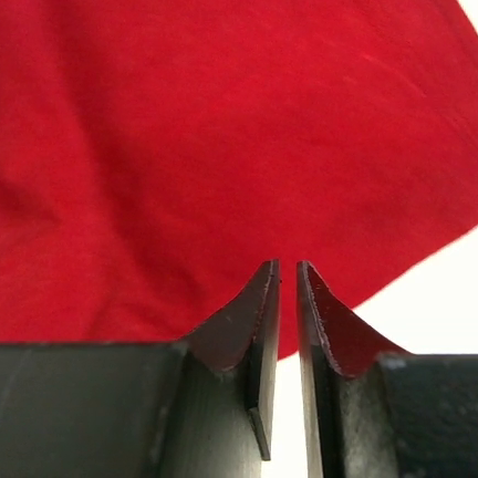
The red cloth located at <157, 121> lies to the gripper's left.
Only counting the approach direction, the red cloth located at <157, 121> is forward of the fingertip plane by 69 millimeters.
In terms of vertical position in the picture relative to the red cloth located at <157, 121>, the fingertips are further down.
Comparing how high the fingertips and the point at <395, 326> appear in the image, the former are higher.
